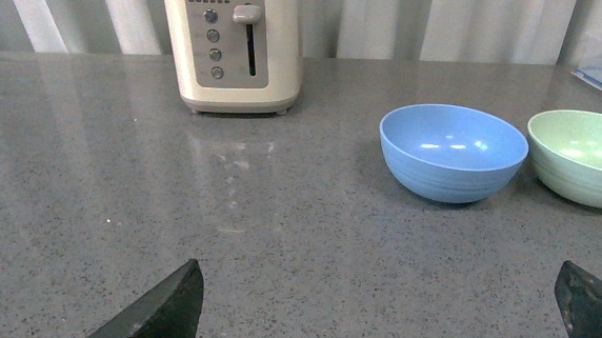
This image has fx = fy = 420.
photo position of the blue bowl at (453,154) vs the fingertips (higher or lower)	higher
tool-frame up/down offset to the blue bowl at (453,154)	down 11.9 centimeters
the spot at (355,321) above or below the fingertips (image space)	below
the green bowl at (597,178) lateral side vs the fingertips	right
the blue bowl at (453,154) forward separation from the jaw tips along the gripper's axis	31.8 centimeters
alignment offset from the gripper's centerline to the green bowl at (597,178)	right 20.8 centimeters, down 9.7 centimeters
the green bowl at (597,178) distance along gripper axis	22.5 centimeters
